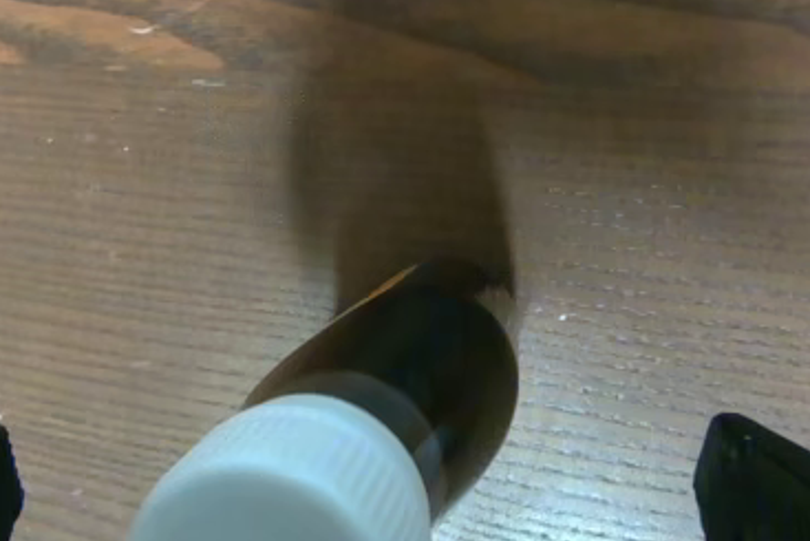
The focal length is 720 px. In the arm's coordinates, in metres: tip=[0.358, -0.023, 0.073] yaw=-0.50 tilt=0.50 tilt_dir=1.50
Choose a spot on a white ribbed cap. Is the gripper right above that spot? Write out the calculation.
White ribbed cap: at (288, 511)
Where the gripper would land: (331, 457)
Gap right in the picture ≈ -0.001 m
Gap up in the picture ≈ -0.002 m
Picture right, in the arm's axes = (cos(yaw), sin(yaw)) = (cos(-0.50), sin(-0.50)) = (0.878, -0.479)
Picture up, in the arm's axes = (-sin(yaw), cos(yaw)) = (0.479, 0.878)
Move = gap right · picture right + gap up · picture up = -0.001 · (0.878, -0.479) + (-0.002) · (0.479, 0.878) = (-0.002, -0.001) m
New position = tip + move = (0.358, -0.023) + (-0.002, -0.001) = (0.356, -0.024) m
Length of the move = √((-0.002)² + (-0.001)²) = 0.002 m
Lined up (within 0.02 m)? 0.002 < 0.02, so yes
